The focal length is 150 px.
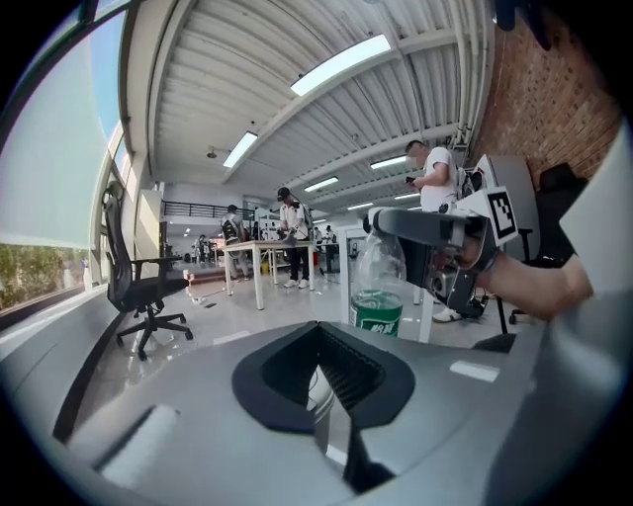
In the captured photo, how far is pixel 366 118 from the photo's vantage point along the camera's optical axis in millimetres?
2055

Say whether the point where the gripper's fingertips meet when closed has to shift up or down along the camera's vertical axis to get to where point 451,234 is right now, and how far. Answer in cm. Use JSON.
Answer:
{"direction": "up", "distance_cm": 7.0}

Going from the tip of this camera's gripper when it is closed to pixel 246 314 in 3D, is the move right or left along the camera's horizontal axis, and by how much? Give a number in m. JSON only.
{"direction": "left", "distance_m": 0.714}

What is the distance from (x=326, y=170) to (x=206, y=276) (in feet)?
13.47

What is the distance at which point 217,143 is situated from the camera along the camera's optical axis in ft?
7.52

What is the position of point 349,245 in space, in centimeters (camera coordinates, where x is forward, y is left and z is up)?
(99.0, -23.2, 3.5)

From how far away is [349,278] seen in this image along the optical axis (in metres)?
0.94

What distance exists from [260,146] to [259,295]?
9.778 feet

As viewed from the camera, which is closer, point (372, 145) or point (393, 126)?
point (393, 126)

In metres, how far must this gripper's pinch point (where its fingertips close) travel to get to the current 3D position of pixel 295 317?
1.36

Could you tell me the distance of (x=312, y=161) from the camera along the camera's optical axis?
347.4 cm

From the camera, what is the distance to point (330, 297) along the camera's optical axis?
1843mm

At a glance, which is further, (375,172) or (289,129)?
(375,172)

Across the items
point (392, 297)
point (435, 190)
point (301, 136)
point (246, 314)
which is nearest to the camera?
point (392, 297)

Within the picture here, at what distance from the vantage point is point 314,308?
5.032 feet

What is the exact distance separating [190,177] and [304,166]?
308.3 centimetres

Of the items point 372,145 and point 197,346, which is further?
point 372,145

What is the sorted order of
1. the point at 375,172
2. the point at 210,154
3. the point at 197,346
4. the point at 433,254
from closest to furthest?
the point at 433,254 → the point at 197,346 → the point at 210,154 → the point at 375,172

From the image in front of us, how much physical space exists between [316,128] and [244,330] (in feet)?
10.77

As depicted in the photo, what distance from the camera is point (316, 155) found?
3.24 metres

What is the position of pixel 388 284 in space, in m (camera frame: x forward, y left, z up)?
(0.152, -0.080, -0.037)

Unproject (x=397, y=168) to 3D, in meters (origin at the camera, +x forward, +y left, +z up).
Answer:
(3.816, -2.455, 2.474)

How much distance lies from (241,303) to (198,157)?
3.39 meters

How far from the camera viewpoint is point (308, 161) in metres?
3.46

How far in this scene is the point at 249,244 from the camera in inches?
60.35

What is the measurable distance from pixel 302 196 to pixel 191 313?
15.427ft

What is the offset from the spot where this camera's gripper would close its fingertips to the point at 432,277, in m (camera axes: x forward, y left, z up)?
(0.063, -0.154, 0.017)
